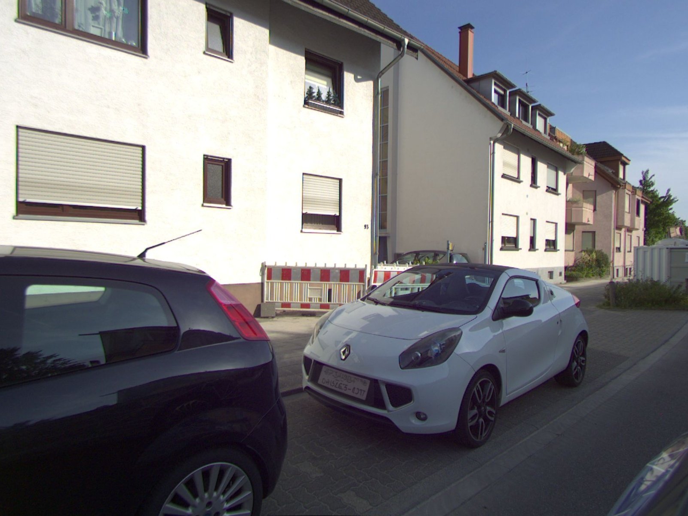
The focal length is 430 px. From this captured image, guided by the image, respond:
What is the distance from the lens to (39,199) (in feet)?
20.2

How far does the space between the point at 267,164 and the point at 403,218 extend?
10.5 metres

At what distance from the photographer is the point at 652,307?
43.0 ft

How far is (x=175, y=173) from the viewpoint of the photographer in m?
7.51

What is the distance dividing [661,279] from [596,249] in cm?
1732

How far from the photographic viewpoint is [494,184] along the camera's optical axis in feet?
52.3

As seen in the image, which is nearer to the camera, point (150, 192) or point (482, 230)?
point (150, 192)

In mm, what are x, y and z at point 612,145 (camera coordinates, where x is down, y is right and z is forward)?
(-8760, 21604, 35728)

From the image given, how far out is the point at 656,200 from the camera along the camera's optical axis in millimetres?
43416

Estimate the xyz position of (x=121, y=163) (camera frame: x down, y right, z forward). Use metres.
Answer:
(-1.52, -3.75, 6.93)

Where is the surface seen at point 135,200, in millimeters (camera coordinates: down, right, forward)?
(-946, -3563, 7081)

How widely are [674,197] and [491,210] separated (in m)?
38.1

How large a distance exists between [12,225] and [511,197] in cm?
1628

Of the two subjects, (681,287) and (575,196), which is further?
(575,196)

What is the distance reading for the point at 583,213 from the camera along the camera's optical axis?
26.8 meters

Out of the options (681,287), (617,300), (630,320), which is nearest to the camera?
(630,320)

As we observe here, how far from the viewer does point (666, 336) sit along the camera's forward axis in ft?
27.4

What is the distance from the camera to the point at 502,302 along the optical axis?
15.2 feet

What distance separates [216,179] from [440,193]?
11.3 meters

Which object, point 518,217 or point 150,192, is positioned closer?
point 150,192

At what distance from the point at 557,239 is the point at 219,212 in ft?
62.7

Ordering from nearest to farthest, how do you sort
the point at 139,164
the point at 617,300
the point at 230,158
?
the point at 139,164, the point at 230,158, the point at 617,300

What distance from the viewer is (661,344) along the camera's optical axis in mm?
7645
